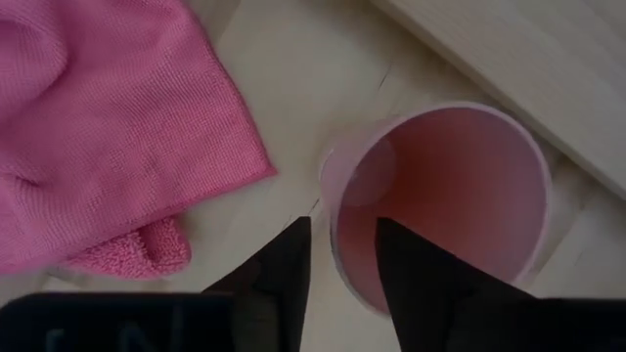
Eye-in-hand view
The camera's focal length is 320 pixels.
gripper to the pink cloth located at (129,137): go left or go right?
left
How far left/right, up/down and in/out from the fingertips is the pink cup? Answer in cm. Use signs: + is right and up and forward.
4.9, 0.9, 4.4
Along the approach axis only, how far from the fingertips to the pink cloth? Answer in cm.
7.8
